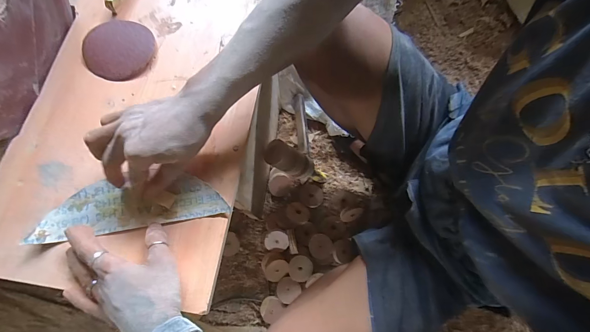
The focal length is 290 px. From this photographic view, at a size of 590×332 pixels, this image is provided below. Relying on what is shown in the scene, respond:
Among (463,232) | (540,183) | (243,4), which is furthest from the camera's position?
(243,4)

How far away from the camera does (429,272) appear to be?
0.411m

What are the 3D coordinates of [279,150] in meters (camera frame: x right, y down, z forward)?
(-0.029, -0.030, 0.545)

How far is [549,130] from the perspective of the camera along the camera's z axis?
0.214 m

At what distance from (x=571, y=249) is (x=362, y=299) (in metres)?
0.255

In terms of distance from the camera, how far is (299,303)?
409mm

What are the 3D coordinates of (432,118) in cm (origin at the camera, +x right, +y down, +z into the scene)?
(20.9, -7.3, 44.0)

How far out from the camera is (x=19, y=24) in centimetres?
36.2

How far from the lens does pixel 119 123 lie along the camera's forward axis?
0.986 ft

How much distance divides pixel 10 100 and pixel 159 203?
0.772 feet

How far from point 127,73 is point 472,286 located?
1.818 ft

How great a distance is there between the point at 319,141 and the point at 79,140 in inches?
18.37

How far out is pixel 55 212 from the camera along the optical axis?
1.138 feet

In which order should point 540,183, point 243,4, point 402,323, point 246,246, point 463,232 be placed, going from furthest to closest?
point 246,246 > point 243,4 > point 402,323 > point 463,232 > point 540,183

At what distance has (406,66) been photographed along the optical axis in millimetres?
406

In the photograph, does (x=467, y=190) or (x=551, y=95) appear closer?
(x=551, y=95)

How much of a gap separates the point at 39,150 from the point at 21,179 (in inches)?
1.57

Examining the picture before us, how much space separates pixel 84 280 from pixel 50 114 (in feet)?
0.764

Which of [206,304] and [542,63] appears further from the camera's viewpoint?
[206,304]

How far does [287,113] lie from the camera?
2.319 ft

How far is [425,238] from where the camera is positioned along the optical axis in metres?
0.403

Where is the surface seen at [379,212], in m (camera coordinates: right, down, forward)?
(0.199, 0.110, 0.683)
